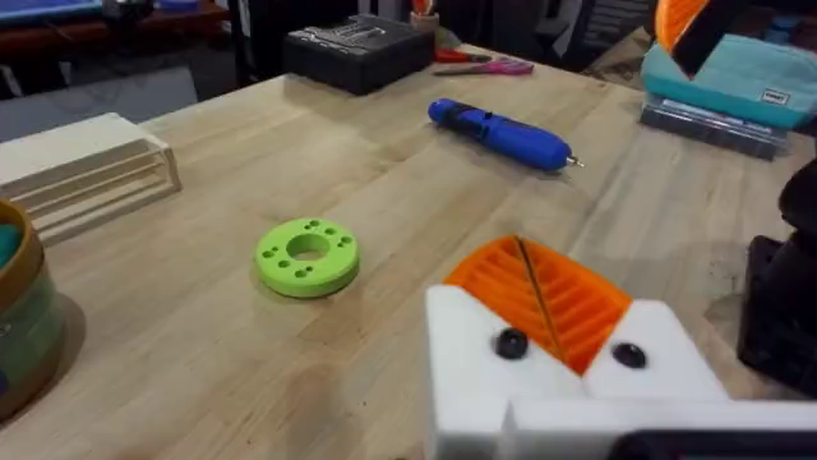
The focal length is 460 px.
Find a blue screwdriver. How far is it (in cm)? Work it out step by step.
Location: (517, 139)
Endpoints: (431, 105), (583, 166)
Size in pixels = √((583 - 431)² + (166 - 105)²) = 164 px
Actual size ≈ 22.0 cm
Distance = focal length × actual size / size in pixels = 460 × 22.0 / 164 = 61.7 cm
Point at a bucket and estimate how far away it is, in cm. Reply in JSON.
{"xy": [29, 312], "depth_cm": 27.4}
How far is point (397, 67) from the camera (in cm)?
78.0
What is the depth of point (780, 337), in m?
0.368
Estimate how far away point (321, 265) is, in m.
0.390
